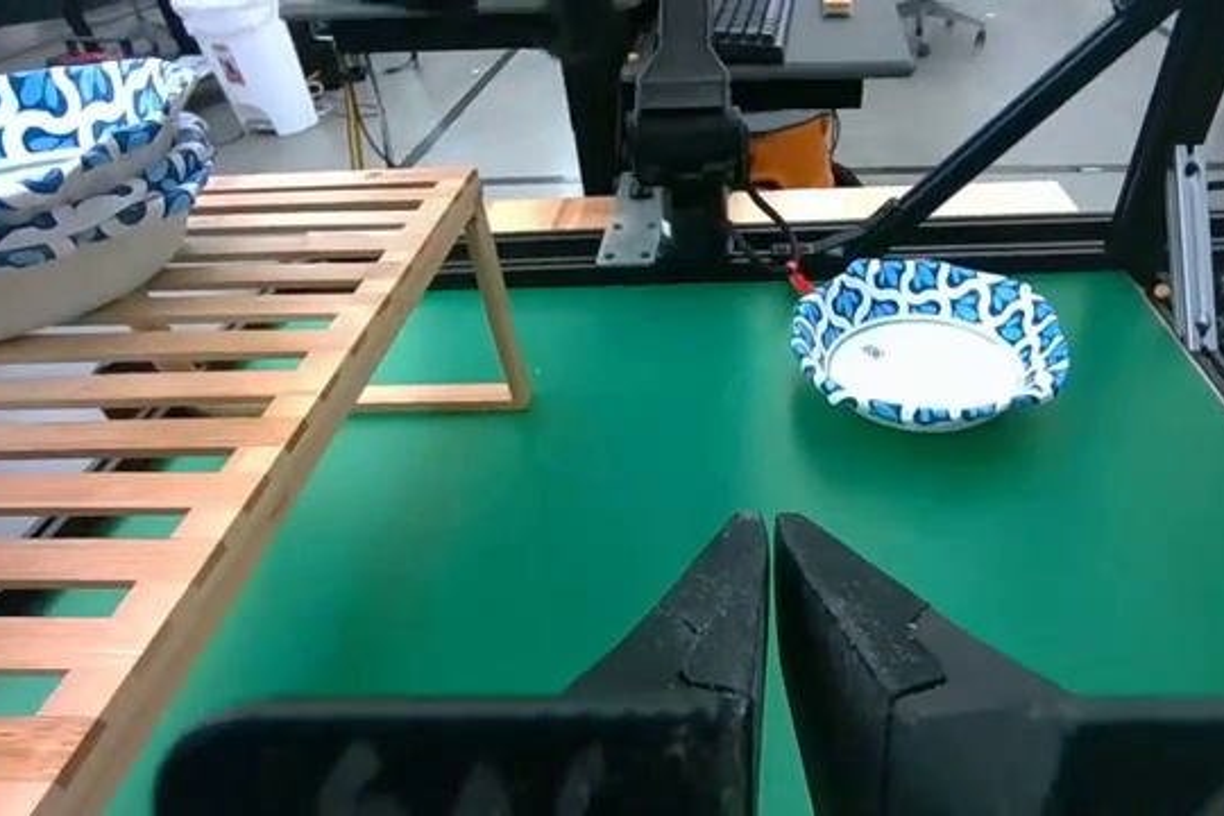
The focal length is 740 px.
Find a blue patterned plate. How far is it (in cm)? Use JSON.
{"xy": [930, 343], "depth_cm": 55.2}
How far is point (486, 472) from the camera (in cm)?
48.8
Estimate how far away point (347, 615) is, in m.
0.407
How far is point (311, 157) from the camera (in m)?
3.242
